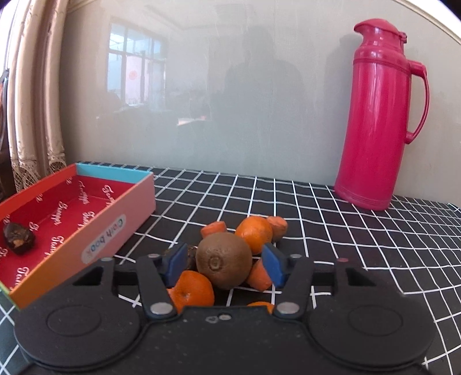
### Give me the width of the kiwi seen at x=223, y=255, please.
Approximately 46 mm.

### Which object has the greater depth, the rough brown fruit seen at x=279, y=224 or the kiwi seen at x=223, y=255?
Farther: the rough brown fruit

